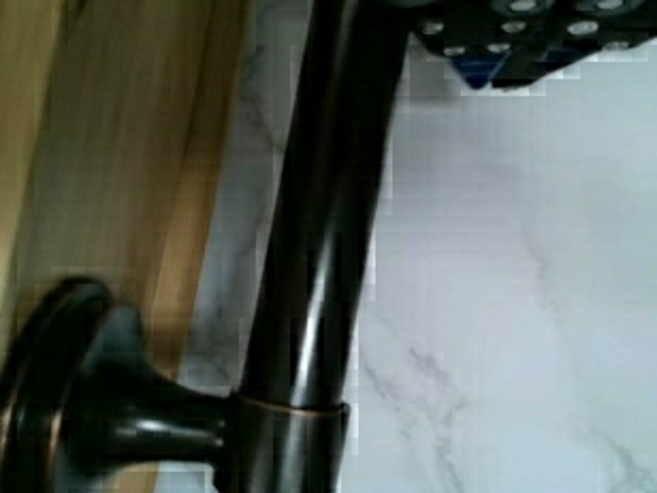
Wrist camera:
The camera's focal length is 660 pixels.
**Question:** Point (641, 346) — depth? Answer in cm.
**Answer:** 21.7

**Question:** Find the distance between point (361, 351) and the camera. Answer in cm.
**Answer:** 22.1

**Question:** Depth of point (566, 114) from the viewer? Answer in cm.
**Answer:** 22.2

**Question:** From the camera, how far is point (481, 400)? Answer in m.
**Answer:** 0.219

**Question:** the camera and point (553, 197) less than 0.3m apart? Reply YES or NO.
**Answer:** YES.

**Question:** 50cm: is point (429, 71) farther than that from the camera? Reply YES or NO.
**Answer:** NO.

